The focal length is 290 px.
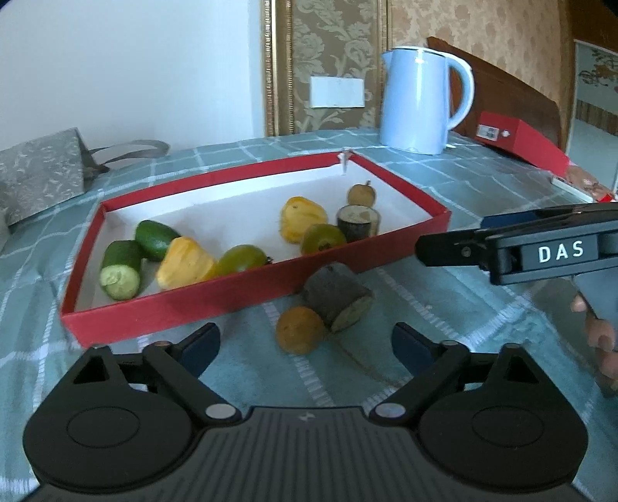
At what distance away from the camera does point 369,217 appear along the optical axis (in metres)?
0.220

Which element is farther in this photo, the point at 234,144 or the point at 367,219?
the point at 234,144

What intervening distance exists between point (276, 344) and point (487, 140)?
2.737 ft

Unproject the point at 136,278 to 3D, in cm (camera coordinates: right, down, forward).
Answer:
(-12.4, 1.5, 18.5)

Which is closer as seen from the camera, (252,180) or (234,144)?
(252,180)

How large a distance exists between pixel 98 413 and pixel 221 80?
2.639 feet

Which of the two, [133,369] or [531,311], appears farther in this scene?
[531,311]

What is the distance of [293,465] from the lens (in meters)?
0.044

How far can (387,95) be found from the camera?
53.9 cm

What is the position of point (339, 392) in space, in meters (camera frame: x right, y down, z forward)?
(0.017, 0.071, 0.139)

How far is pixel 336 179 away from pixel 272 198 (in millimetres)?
98

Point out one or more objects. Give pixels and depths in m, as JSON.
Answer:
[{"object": "red tray", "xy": [174, 308], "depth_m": 0.163}, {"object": "round orange-brown fruit", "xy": [299, 330], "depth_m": 0.151}, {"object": "cut cucumber", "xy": [119, 270], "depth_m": 0.176}, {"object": "red box", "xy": [520, 142], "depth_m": 0.562}]

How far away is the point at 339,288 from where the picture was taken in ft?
0.531

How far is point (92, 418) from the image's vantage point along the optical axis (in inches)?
1.83

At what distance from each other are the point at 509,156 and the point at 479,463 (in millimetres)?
872

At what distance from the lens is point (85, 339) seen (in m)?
0.144

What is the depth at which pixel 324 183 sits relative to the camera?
35.9 centimetres

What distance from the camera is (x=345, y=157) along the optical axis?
0.372m
